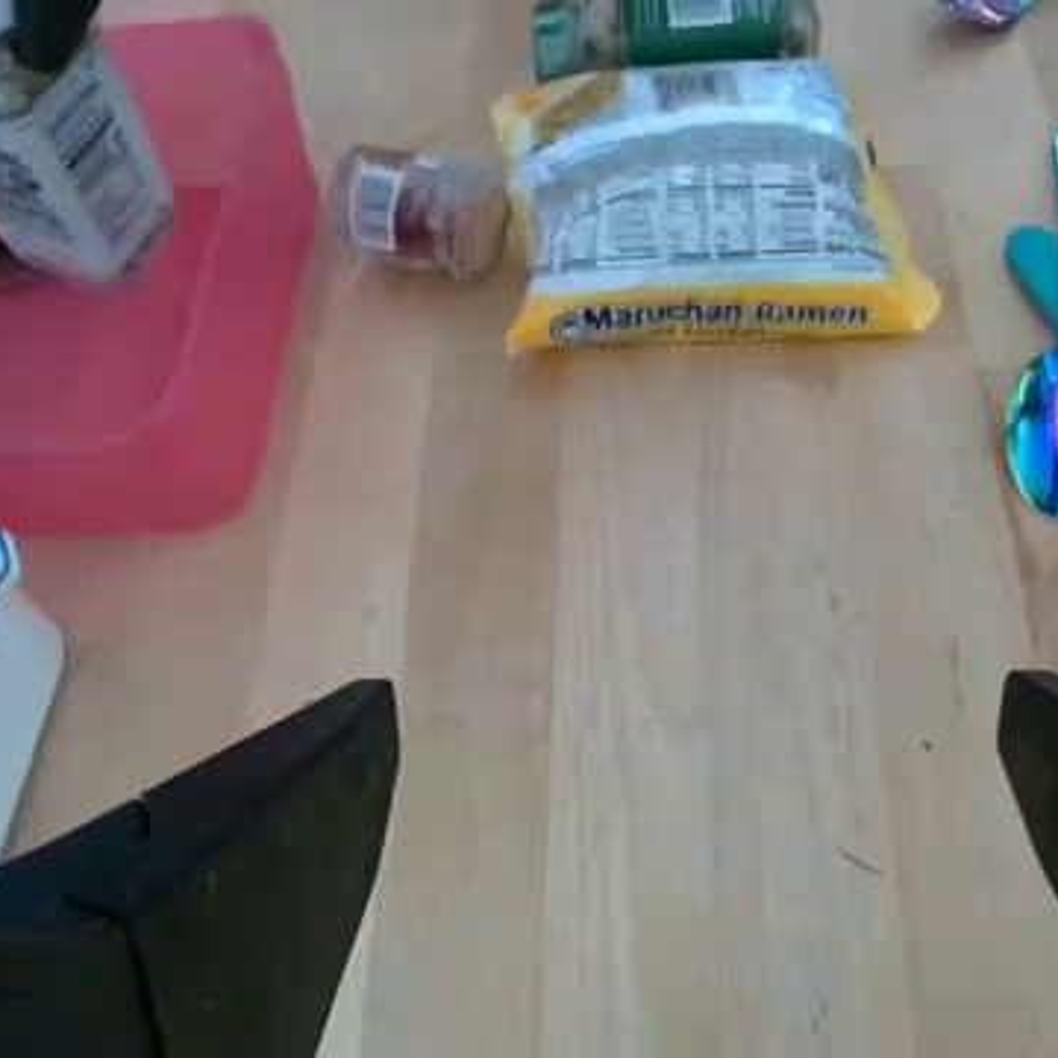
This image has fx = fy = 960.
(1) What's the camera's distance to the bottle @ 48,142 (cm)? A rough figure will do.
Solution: Approximately 25 centimetres
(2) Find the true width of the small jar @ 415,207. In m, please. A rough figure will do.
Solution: Approximately 0.04 metres
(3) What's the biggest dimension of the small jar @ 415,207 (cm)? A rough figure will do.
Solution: Approximately 6 centimetres
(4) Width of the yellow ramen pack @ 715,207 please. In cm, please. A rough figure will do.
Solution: Approximately 13 centimetres
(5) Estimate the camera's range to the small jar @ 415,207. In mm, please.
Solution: Approximately 335 millimetres
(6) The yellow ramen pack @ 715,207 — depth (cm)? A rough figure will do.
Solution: Approximately 31 centimetres
